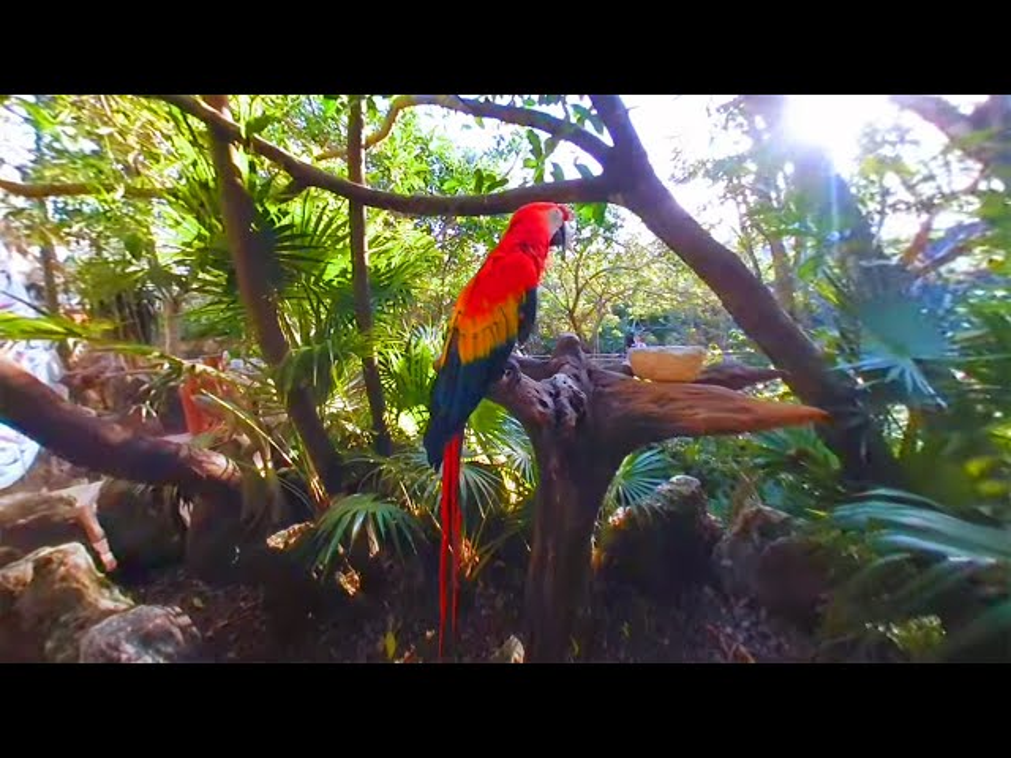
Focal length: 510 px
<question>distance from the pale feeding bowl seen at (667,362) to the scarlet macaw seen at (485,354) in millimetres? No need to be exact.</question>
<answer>360 millimeters</answer>
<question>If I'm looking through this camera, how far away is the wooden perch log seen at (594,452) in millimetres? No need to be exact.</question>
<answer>1004 millimeters</answer>
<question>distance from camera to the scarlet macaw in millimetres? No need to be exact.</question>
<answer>1009 millimeters</answer>
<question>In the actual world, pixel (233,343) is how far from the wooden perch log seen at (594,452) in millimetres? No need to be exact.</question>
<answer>778 millimeters</answer>
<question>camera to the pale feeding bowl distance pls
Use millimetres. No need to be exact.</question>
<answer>1012 millimeters</answer>
